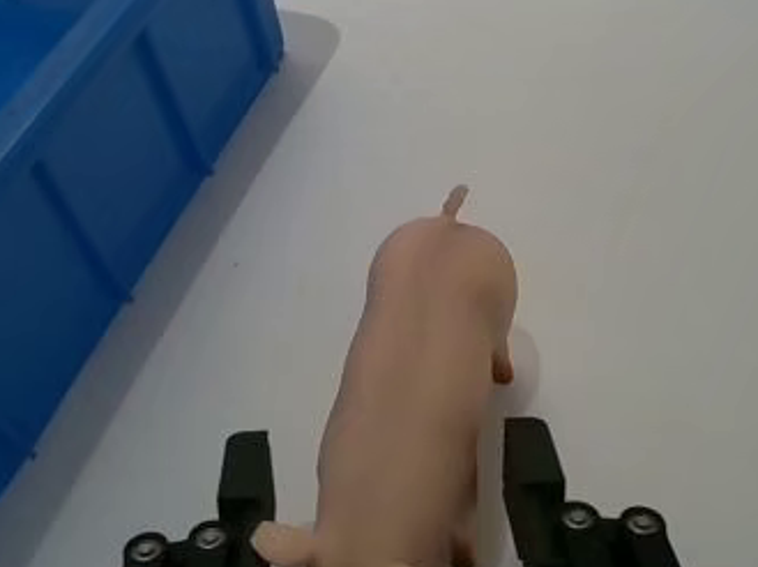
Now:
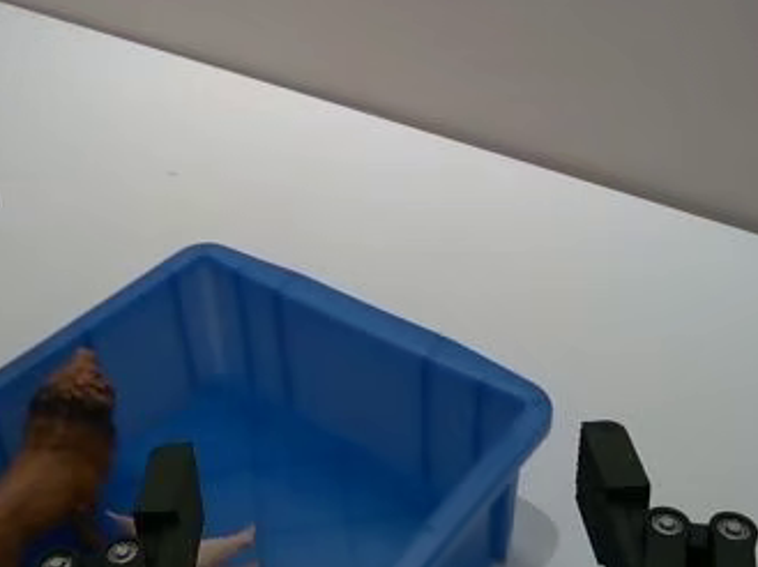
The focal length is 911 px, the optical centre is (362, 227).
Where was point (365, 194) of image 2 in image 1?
out of view
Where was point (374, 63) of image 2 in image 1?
out of view
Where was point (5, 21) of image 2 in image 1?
out of view
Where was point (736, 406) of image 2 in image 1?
out of view
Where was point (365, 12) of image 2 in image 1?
out of view
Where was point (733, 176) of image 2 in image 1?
out of view
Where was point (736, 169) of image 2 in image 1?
out of view
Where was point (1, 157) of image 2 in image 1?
out of view
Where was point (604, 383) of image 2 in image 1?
out of view
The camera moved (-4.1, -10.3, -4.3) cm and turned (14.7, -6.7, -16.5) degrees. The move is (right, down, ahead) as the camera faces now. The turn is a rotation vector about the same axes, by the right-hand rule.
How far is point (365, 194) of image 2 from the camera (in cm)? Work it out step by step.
Match in image 1: out of view, so can't triangulate
Estimated depth ≈ 56.3 cm
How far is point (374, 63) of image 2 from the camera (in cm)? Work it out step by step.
Match in image 1: out of view, so can't triangulate
Estimated depth ≈ 63.7 cm
